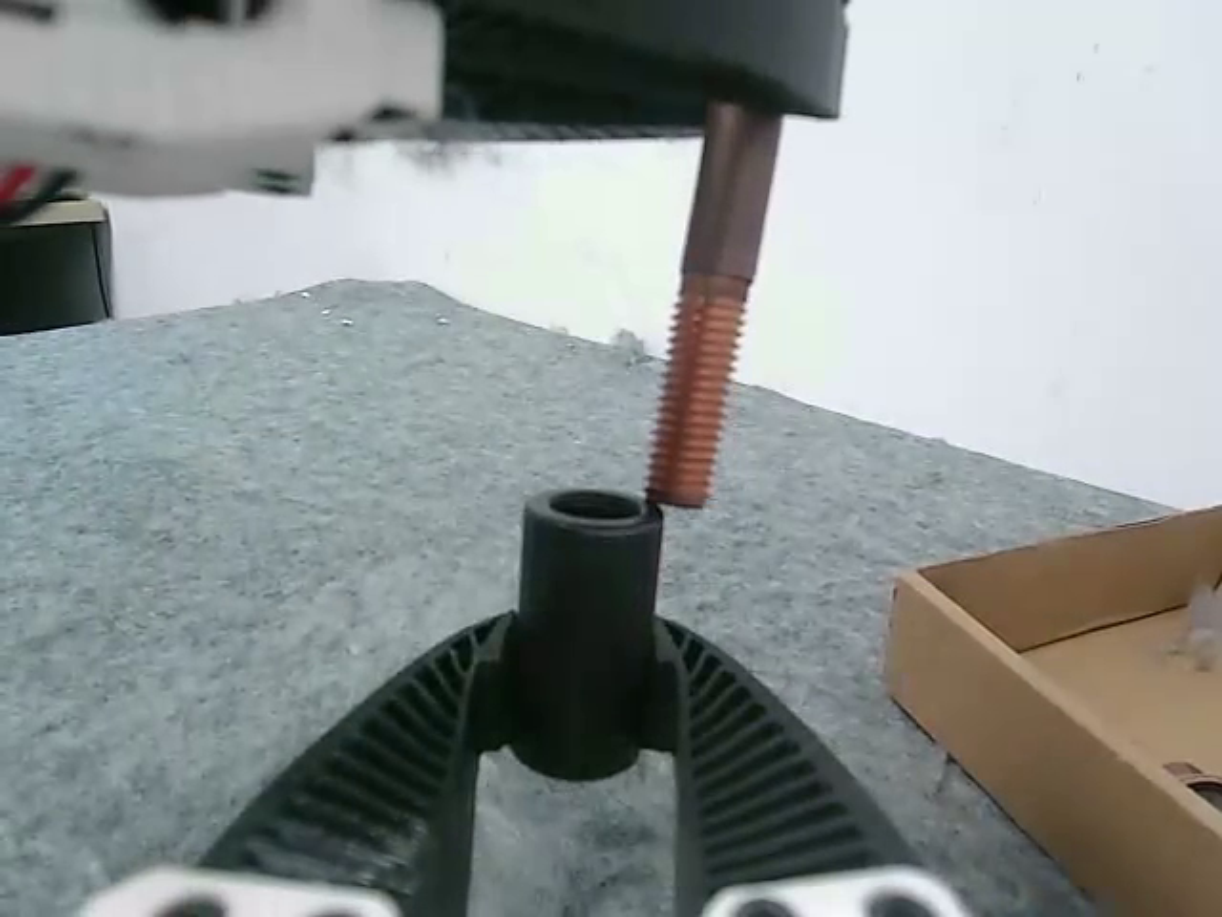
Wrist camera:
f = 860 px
The distance between the camera and the cardboard box at (1011, 661) comes out to 194 millimeters.
Measured end to end, the black sleeve at (583, 612) is approximately 39 millimeters.
Side to side, the width of the black sleeve at (583, 612) is about 19 millimeters.
The vector from the cardboard box at (1011, 661) to the copper bolt at (701, 383) has a length of 127 millimeters.
